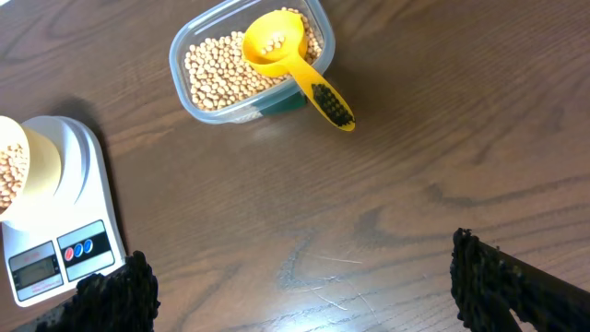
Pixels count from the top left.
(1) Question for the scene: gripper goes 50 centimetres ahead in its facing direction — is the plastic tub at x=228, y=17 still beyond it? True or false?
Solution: false
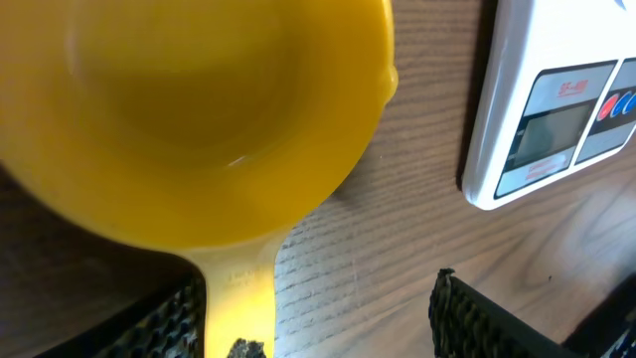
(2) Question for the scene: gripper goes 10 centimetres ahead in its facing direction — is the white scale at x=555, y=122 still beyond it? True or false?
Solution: false
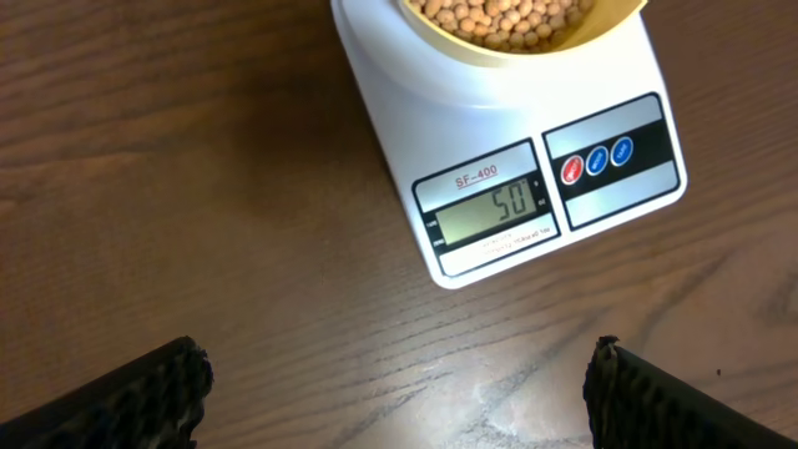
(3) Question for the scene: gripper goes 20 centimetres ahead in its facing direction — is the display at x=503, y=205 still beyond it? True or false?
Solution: false
